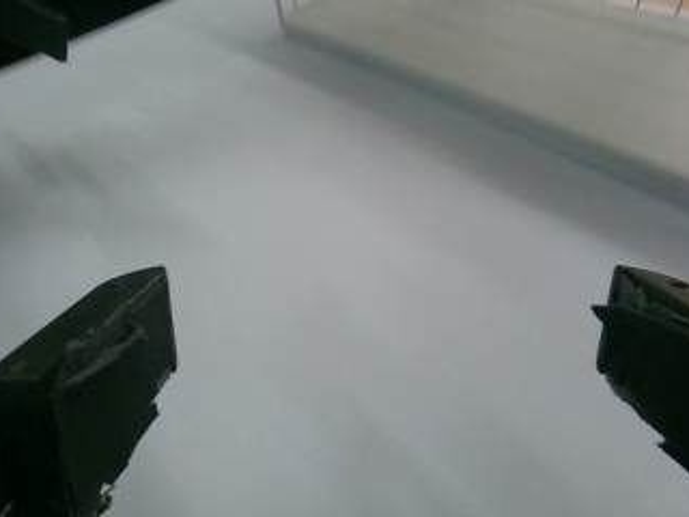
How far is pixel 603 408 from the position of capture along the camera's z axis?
0.568 feet

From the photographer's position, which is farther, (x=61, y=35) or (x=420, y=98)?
(x=420, y=98)

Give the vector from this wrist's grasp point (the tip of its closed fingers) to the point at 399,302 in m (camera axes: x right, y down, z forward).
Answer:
(0.016, 0.014, 0.101)

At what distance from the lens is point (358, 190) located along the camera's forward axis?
263 mm

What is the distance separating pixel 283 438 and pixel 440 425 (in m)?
0.061

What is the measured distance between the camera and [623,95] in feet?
0.893

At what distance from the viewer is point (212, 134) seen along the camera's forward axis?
31.4 cm

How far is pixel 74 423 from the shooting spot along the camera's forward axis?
6.0 centimetres

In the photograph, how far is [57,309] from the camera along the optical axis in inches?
9.19

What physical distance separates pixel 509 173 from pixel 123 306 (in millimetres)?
229

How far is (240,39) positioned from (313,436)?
34.2cm

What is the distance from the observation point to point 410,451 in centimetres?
17.3

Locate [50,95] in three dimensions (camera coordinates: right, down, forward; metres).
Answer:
(-0.235, -0.130, 0.372)

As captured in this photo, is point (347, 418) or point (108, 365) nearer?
point (108, 365)

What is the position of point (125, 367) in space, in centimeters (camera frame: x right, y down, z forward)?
(-3.3, 1.7, 7.1)

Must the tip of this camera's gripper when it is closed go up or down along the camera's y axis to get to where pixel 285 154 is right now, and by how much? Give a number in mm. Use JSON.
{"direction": "up", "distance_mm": 72}

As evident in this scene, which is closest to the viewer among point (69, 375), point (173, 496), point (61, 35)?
point (69, 375)

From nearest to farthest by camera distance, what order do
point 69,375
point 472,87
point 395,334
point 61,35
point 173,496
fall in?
point 69,375 < point 173,496 < point 395,334 < point 61,35 < point 472,87

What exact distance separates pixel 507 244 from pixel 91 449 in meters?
0.202

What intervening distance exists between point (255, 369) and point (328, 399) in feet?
0.116

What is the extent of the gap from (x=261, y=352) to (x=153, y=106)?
0.232 meters

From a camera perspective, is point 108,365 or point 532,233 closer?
point 108,365

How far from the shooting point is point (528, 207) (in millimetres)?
240

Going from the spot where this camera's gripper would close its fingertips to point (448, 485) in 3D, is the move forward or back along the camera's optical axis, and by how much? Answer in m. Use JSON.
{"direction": "forward", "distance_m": 0.052}

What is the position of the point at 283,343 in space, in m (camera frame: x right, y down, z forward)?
(-0.027, 0.038, 0.208)

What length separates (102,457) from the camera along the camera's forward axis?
0.216 ft

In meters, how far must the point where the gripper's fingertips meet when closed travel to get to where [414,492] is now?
0.093
